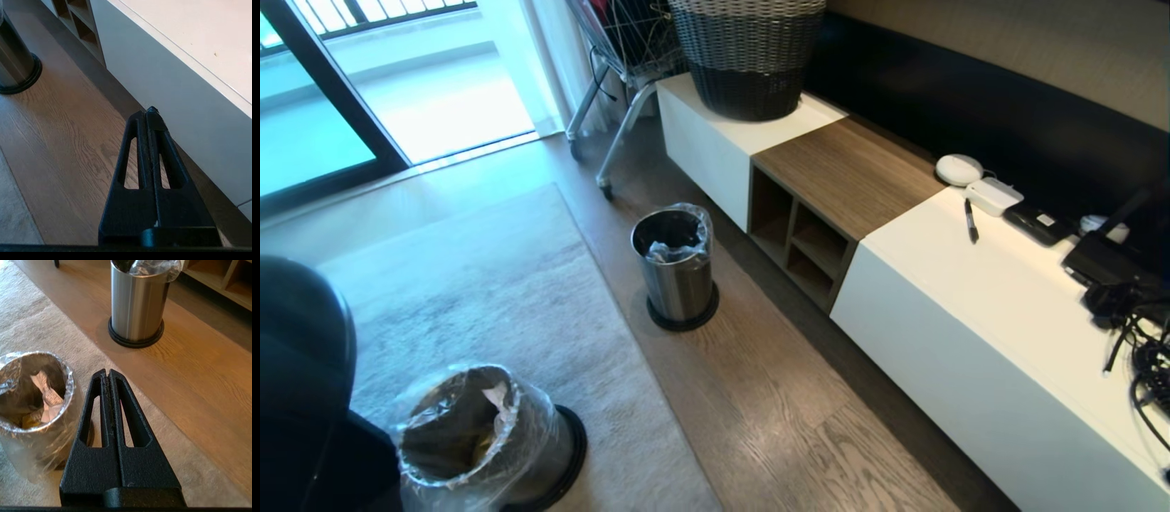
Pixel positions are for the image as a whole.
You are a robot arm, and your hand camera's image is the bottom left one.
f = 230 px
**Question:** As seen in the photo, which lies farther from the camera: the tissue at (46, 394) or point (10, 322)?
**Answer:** Point (10, 322) is the farther one.

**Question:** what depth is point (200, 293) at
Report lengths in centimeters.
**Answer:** Approximately 109.0 cm.

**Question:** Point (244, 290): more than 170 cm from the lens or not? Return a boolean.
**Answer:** False

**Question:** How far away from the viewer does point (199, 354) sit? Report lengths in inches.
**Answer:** Estimated at 35.9 in.

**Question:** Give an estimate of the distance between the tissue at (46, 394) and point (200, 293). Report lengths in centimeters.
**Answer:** Close to 86.6 cm.

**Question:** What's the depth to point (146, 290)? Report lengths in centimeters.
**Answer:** Estimated at 70.6 cm.

